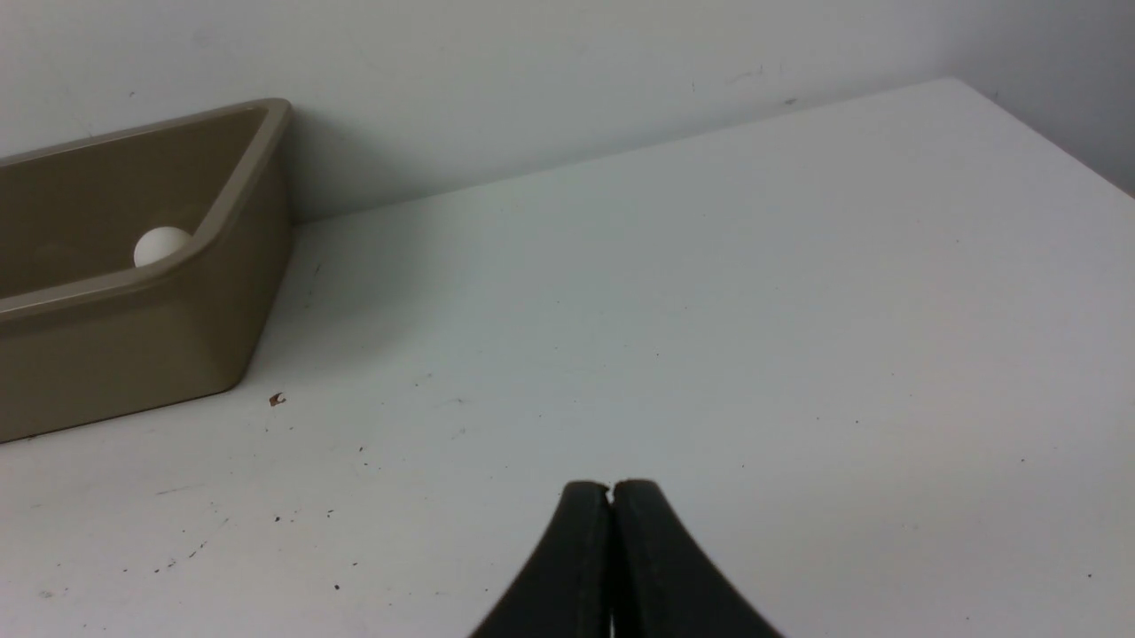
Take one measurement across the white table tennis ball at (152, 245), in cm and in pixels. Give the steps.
Actual size ~ 3.4 cm
Edge pixels: (133, 255), (183, 231)
Apparent size = sqrt((183 - 133)**2 + (255 - 231)**2) = 55 px
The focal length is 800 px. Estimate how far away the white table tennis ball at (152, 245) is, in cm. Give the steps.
Distance from the camera = focal length * actual size / apparent size = 800 * 3.4 / 55 = 49.5 cm
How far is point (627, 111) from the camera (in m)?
0.569
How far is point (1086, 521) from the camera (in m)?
0.273
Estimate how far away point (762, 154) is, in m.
0.527
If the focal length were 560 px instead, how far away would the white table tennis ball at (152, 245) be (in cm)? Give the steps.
Distance from the camera = focal length * actual size / apparent size = 560 * 3.4 / 55 = 34.6 cm
